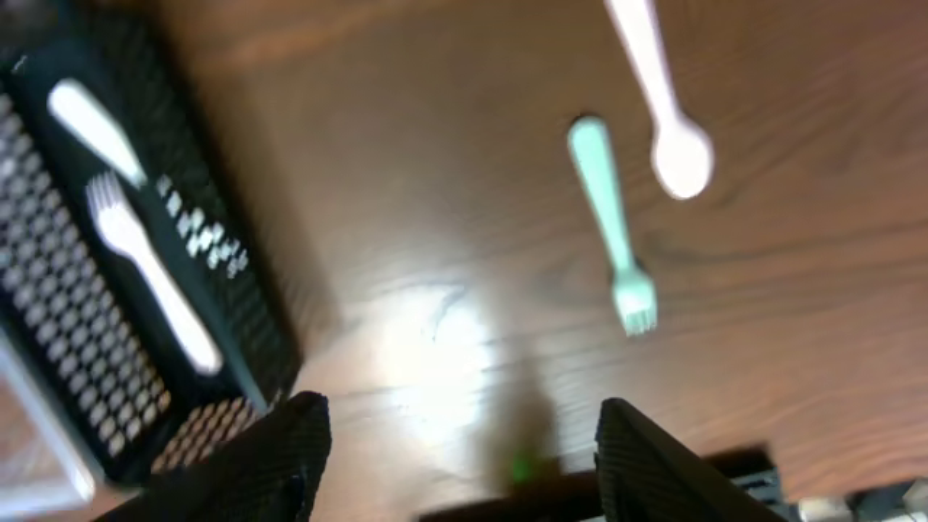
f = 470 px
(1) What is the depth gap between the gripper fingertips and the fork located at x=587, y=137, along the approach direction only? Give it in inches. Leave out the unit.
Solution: 9.1
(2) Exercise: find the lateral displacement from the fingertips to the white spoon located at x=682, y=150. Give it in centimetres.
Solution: right: 14.1
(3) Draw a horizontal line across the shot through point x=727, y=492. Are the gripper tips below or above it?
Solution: above
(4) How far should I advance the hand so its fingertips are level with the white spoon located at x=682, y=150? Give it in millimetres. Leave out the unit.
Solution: 231
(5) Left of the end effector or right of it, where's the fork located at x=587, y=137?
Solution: right
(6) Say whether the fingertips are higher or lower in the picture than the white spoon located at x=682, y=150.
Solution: lower
